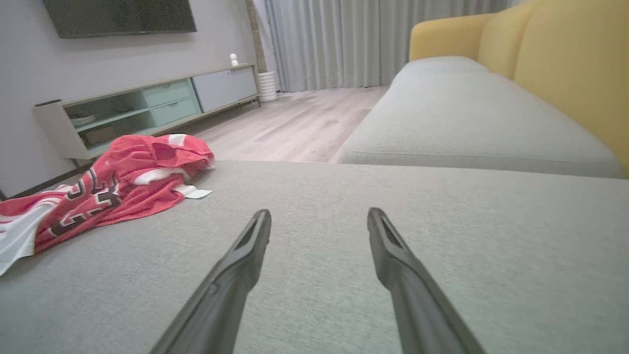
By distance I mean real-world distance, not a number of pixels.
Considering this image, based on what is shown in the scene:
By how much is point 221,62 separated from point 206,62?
0.236 m

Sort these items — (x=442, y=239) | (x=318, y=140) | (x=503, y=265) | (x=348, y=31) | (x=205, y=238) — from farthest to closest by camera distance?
(x=348, y=31)
(x=318, y=140)
(x=205, y=238)
(x=442, y=239)
(x=503, y=265)

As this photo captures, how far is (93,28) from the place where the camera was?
5.379 ft

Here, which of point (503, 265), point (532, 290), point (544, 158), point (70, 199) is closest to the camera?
point (532, 290)

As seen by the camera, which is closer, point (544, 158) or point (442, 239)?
point (442, 239)

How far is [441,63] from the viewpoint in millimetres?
1674

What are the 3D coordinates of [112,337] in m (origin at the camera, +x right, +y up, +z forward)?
(-0.166, -0.115, 0.190)

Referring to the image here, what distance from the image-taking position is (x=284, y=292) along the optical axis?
197 millimetres

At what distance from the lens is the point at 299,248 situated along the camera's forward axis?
0.236m

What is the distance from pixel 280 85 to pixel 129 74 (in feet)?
7.778

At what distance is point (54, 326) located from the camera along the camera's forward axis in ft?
0.680

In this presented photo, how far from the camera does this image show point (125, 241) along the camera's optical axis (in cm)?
29.4

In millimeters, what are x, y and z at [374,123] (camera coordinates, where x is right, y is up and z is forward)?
(164, 201, 666)

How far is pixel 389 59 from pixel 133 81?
294.3 centimetres

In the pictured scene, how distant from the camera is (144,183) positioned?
345 mm

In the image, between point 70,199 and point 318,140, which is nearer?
point 70,199

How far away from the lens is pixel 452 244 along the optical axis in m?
0.215

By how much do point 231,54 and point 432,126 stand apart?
116.08 inches

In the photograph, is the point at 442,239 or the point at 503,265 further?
the point at 442,239

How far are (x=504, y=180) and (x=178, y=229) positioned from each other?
419 mm

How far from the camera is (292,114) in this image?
2.513 meters

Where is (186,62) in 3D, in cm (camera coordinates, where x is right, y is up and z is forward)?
(-127.6, 133.5, 237.2)

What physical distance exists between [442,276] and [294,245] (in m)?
0.132
